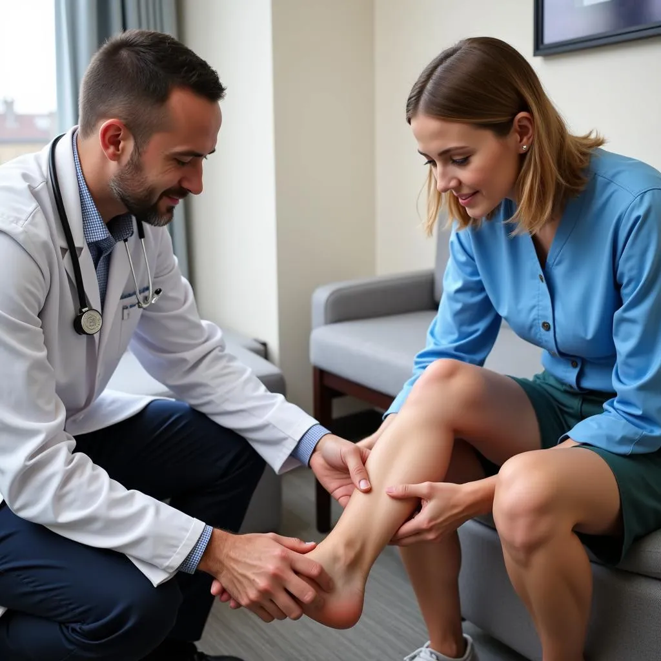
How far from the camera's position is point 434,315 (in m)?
2.46

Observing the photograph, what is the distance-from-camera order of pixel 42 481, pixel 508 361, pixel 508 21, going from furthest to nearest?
pixel 508 21, pixel 508 361, pixel 42 481

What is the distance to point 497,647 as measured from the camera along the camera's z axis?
66.4 inches

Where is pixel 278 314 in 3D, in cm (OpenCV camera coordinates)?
(-18, -6, 270)

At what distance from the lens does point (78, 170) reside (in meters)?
1.35

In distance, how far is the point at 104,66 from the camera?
1334mm

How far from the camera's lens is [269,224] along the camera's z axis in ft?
8.75

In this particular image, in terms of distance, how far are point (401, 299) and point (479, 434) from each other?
1156 mm

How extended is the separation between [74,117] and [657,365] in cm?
220

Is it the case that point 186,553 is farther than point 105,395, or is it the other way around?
point 105,395

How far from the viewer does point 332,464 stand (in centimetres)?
149

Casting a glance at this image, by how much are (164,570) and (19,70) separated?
84.5 inches

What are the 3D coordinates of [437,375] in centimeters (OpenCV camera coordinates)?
(19, 8, 140)

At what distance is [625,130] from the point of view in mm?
2119

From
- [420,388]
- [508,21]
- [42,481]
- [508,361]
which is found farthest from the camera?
[508,21]

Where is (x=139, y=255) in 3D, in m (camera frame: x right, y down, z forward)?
(-0.37, -0.14, 1.51)

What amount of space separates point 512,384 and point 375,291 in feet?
3.41

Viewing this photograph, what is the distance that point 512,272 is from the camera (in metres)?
1.46

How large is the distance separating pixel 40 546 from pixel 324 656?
28.6 inches

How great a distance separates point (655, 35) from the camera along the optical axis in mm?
1966

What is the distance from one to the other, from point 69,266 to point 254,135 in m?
1.49

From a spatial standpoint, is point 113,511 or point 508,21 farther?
point 508,21
